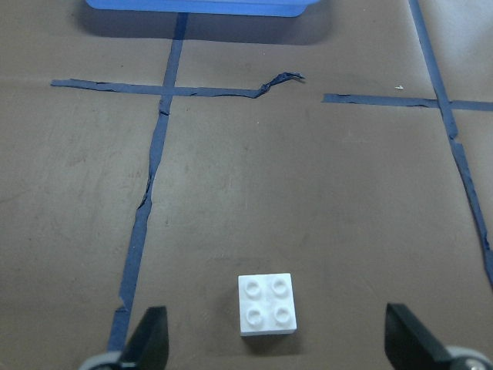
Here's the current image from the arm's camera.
**Distance from the jaw tips to the block at (264, 294) along the approach axis? A rough figure will do.**
0.05 m

